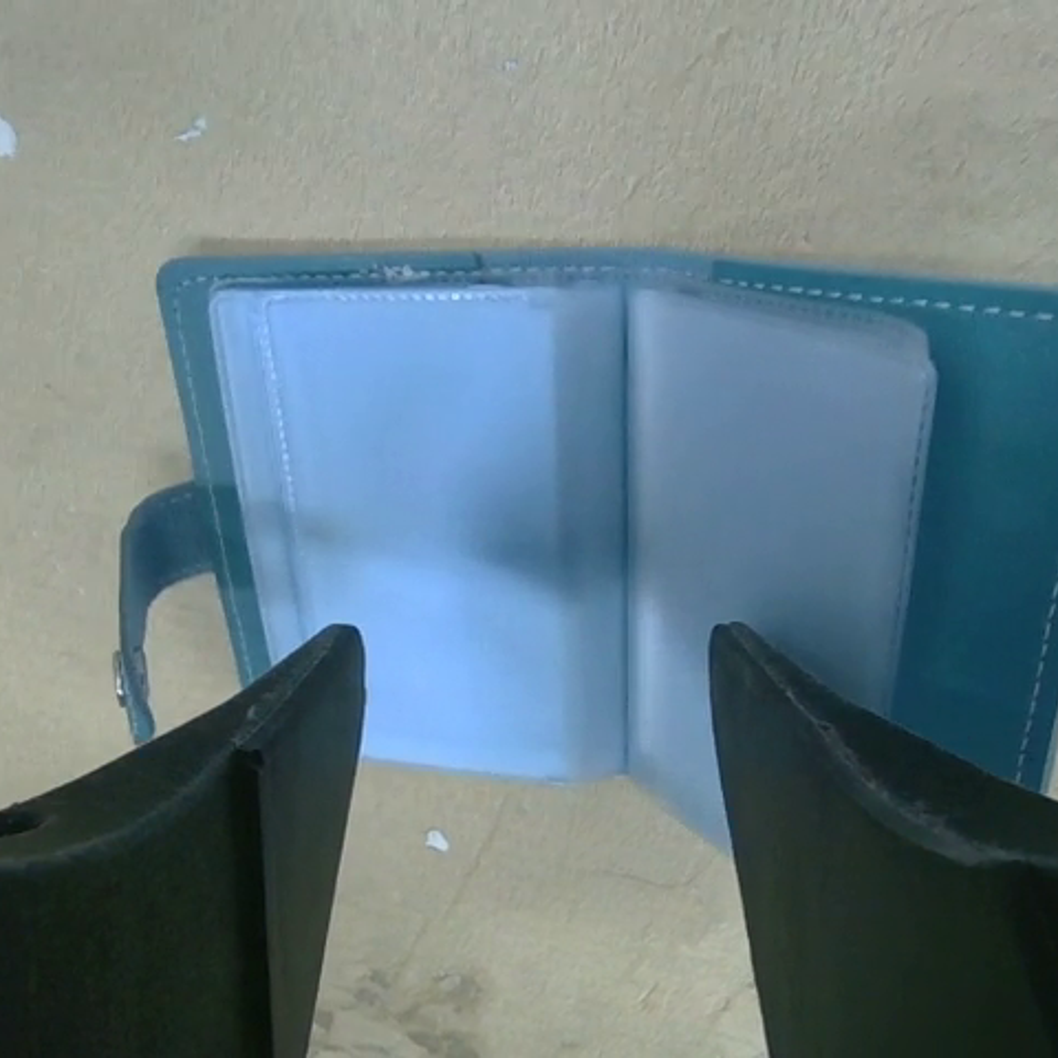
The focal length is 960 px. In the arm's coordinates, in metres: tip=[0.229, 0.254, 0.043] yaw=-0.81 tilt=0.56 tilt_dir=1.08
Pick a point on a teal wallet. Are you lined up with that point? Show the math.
Teal wallet: pixel (556, 457)
Where the gripper would land: (565, 574)
Error right in the image ≈ -0.001 m
Error up in the image ≈ 0.023 m
Image right, in the arm's axes = (cos(yaw), sin(yaw)) = (cos(-0.81), sin(-0.81)) = (0.689, -0.724)
Image up, in the arm's axes = (-sin(yaw), cos(yaw)) = (0.724, 0.689)
Move = error right * image right + error up * image up = -0.001 * (0.689, -0.724) + 0.023 * (0.724, 0.689) = (0.016, 0.017) m
Goal = tip + move = (0.229, 0.254) + (0.016, 0.017) = (0.245, 0.271) m
Length of the move = sqrt(0.016^2 + 0.017^2) = 0.023 m
Lined up (within 0.02 m)? 0.023 >= 0.02, so no
